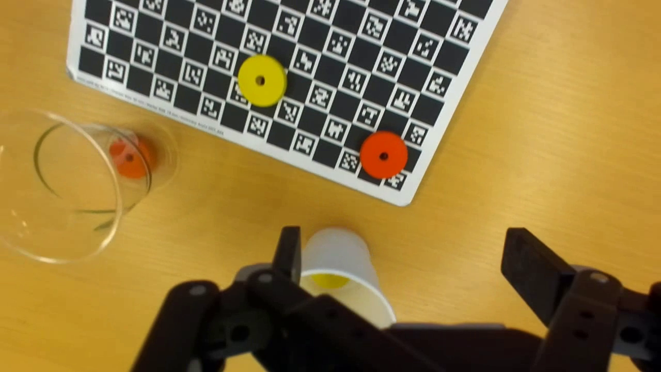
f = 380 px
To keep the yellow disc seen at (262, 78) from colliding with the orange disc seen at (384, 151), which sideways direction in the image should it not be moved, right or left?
right

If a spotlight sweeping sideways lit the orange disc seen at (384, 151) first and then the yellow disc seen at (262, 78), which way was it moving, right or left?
left

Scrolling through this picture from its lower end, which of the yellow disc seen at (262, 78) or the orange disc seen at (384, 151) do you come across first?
the orange disc

